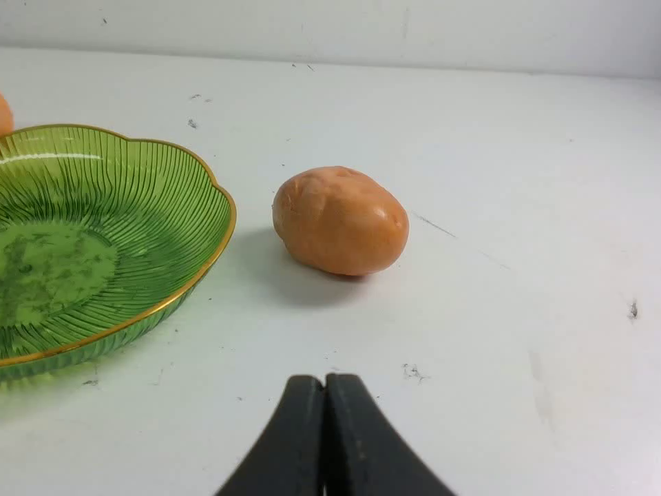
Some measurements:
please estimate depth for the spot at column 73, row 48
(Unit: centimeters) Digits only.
72.2
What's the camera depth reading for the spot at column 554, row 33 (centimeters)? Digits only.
73.0
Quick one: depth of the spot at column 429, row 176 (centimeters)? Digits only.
52.8
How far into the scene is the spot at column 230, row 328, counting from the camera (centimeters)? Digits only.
35.4
